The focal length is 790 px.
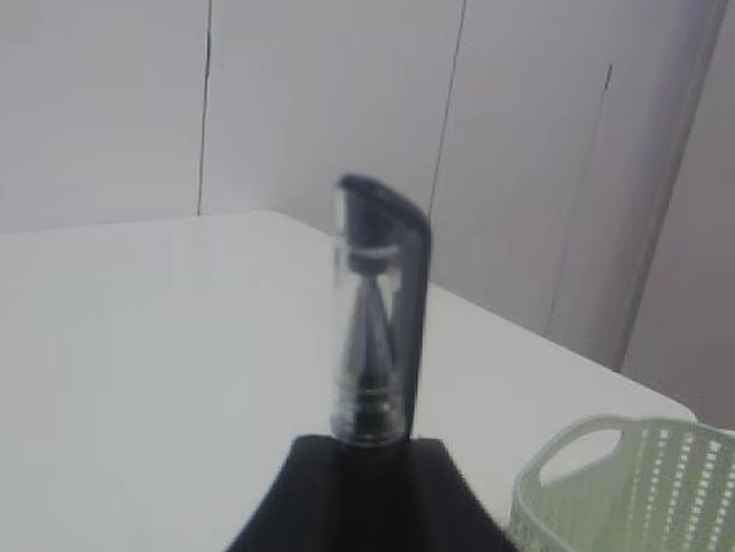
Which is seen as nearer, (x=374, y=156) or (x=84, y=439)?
(x=84, y=439)

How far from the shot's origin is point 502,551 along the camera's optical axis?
0.281ft

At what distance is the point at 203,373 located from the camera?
1.848ft

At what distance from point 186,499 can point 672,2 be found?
1.198 meters

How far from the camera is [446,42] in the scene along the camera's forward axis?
1.026 meters

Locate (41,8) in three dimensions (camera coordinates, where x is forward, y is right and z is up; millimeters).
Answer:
(720, -293, 240)

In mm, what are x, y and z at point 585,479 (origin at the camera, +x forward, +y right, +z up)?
(376, 102, -96)

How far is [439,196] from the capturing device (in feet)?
3.672

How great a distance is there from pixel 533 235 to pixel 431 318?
60.5 cm

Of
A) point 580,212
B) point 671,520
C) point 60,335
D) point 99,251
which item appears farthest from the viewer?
point 580,212

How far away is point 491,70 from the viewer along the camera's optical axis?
109.3 cm

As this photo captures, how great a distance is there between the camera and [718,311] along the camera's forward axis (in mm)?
1465

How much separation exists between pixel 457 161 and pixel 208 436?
0.715m

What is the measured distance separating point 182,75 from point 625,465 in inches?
24.03

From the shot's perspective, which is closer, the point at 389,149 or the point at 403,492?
the point at 403,492

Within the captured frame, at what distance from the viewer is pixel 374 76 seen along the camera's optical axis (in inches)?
38.40

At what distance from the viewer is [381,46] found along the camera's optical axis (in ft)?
3.171

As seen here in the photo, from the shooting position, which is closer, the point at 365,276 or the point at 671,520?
the point at 365,276

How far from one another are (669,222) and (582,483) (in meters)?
1.232

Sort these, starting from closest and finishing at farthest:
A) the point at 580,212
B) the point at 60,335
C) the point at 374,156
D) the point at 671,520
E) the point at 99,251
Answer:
1. the point at 671,520
2. the point at 60,335
3. the point at 99,251
4. the point at 374,156
5. the point at 580,212

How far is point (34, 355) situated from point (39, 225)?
0.887ft

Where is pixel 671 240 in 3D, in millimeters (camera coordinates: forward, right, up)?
(1505, 566, 66)

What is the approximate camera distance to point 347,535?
112mm
